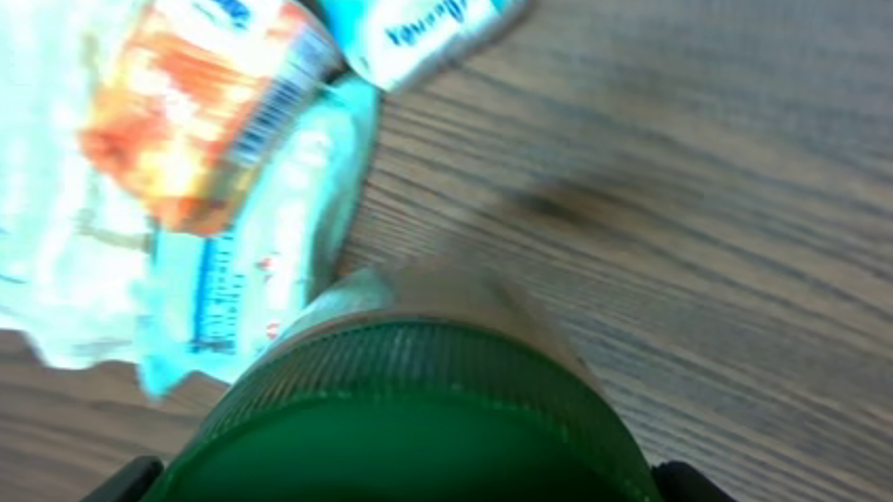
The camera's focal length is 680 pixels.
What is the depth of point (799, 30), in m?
0.188
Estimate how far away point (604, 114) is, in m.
0.208
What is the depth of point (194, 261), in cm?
22.8
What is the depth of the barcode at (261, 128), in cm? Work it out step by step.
Real span ≈ 2.8 cm
Edge pixels: (238, 160), (295, 84)
Span in pixels = √((295 − 238)² + (160 − 84)²) = 95 px
Depth = focal length × real span ÷ span in pixels = 680 × 2.8 ÷ 95 = 20.0 cm
